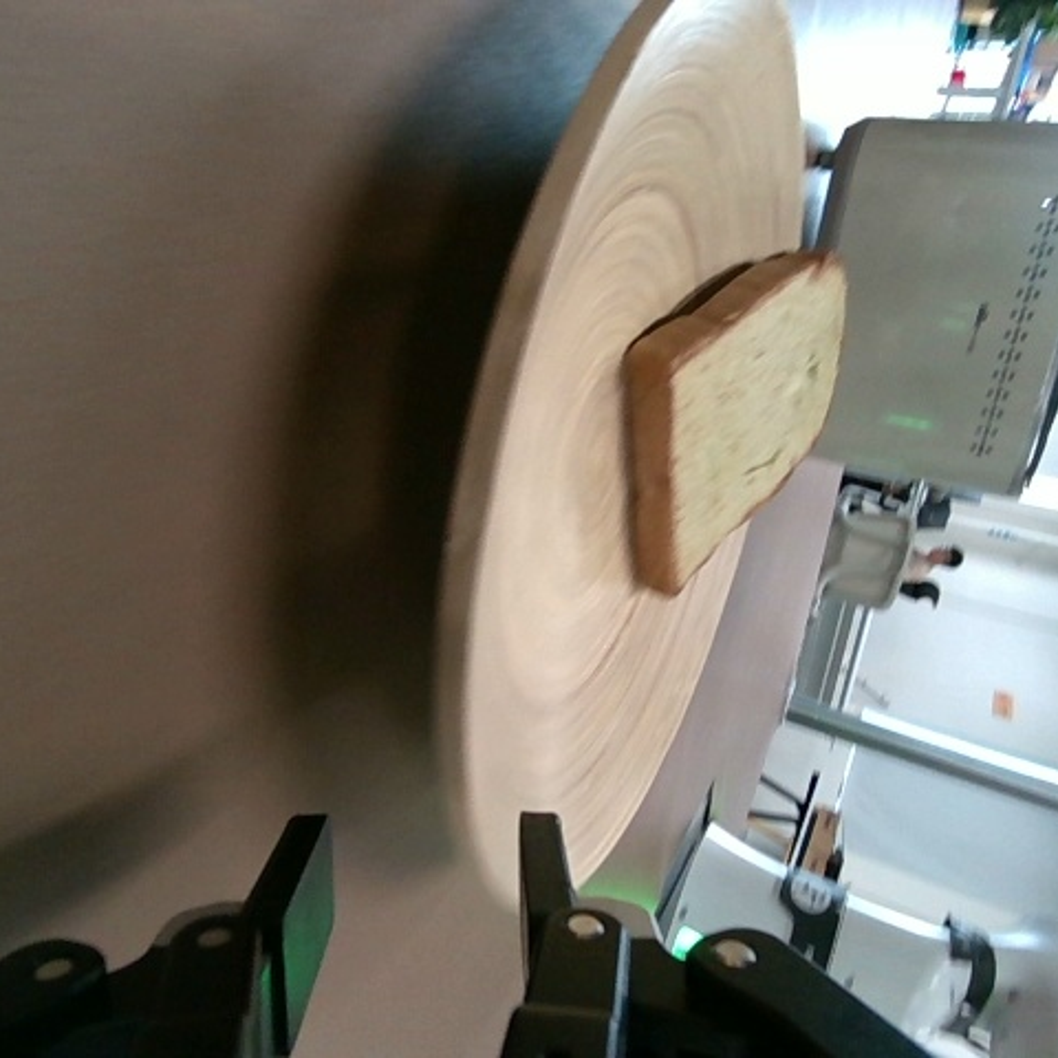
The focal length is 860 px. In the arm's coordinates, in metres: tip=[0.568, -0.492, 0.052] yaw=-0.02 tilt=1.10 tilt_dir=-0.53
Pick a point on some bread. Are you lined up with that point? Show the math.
Bread: pixel (730, 380)
Where the gripper would land if it went straight down: (225, 763)
Error right in the image ≈ 0.233 m
Error up in the image ≈ 0.019 m
Image right, in the arm's axes = (cos(yaw), sin(yaw)) = (cos(-0.02), sin(-0.02)) = (1.000, -0.020)
Image up, in the arm's axes = (-sin(yaw), cos(yaw)) = (0.020, 1.000)
Move = error right × image right + error up × image up = 0.233 × (1.000, -0.020) + 0.019 × (0.020, 1.000) = (0.233, 0.014) m
New position = tip + move = (0.568, -0.492) + (0.233, 0.014) = (0.801, -0.478) m
Distance to move = √(0.233² + 0.014²) = 0.233 m
Lined up (within 0.02 m)? 0.233 ≥ 0.02, so no
